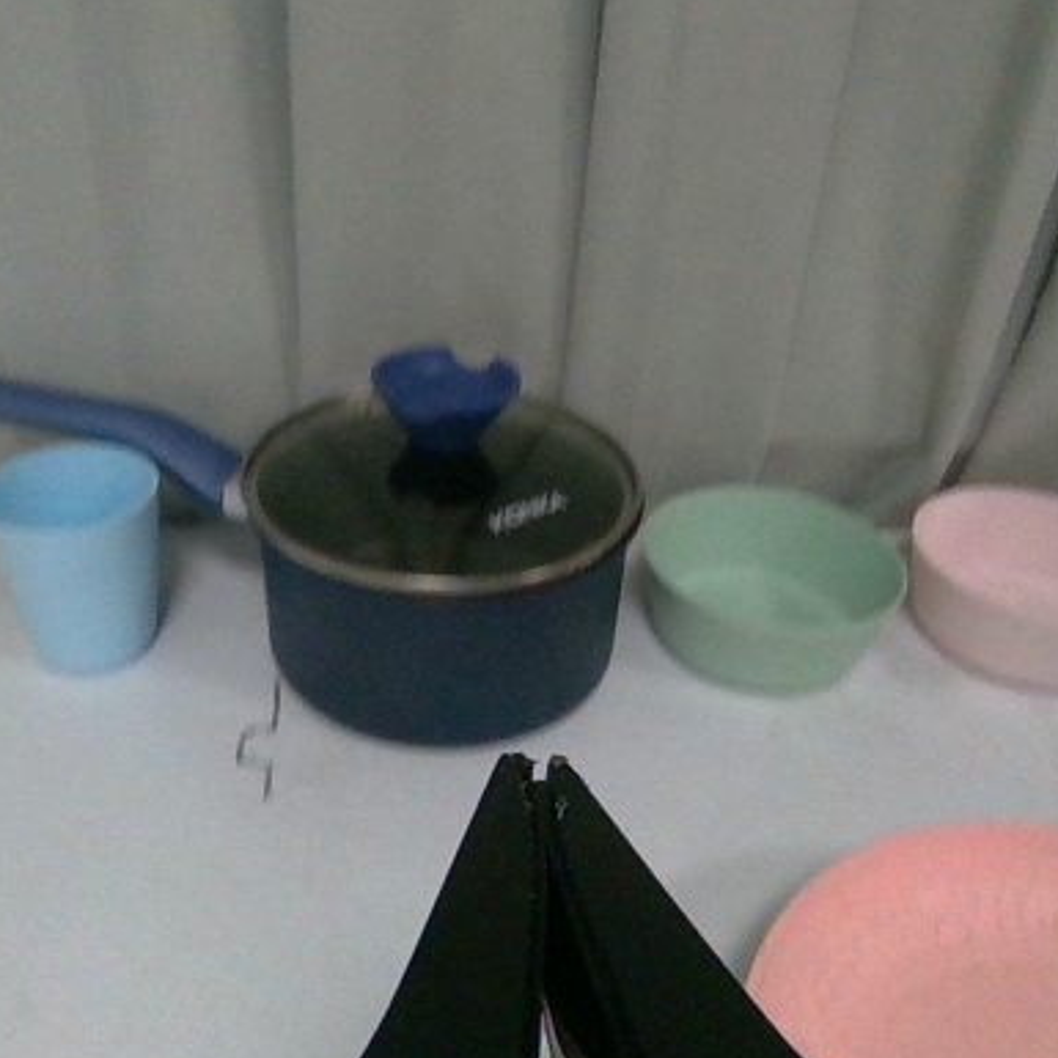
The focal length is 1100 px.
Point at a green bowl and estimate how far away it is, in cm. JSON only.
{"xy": [776, 586], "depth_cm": 55.2}
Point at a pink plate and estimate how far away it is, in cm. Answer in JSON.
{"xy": [1026, 996], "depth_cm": 35.0}
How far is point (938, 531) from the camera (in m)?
0.56
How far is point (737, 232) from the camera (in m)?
0.48
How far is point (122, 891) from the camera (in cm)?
39.5
